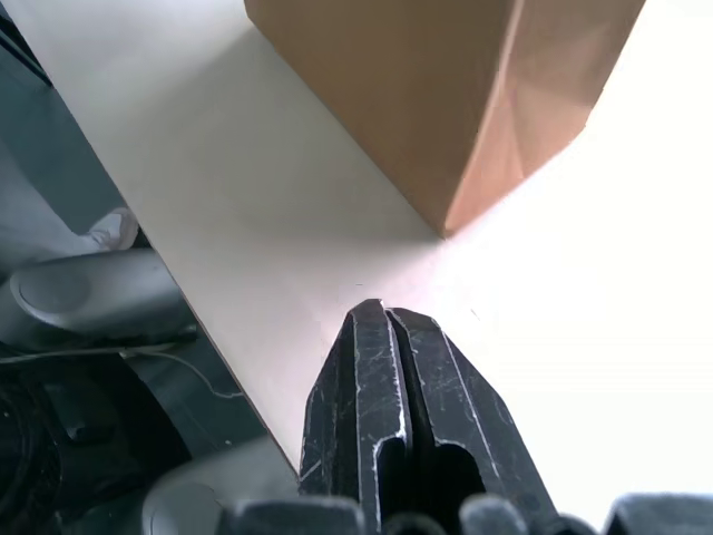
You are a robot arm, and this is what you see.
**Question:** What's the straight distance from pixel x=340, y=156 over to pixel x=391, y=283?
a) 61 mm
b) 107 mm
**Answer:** a

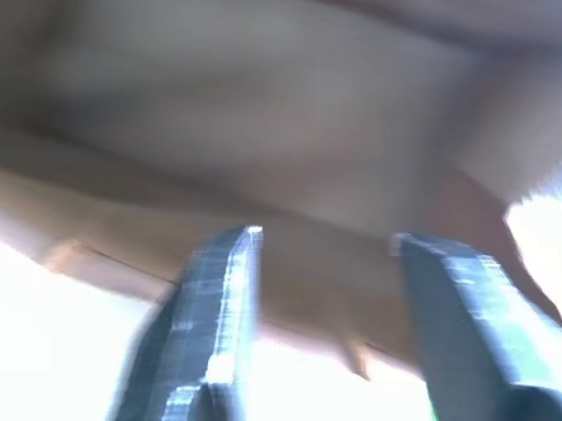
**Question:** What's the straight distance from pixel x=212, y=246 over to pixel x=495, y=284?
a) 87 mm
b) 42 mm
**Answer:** b

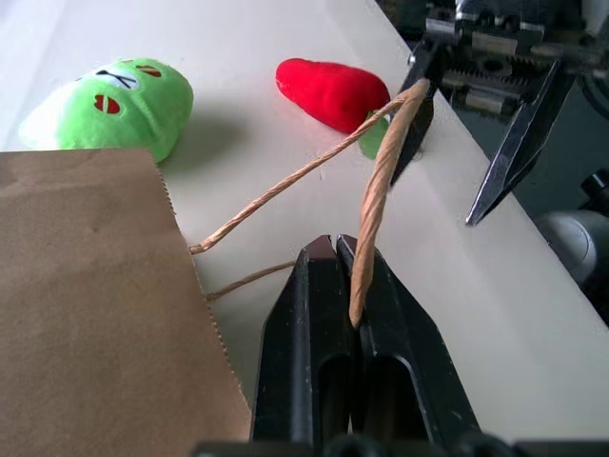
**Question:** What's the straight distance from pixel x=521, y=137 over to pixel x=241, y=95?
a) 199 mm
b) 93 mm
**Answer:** a

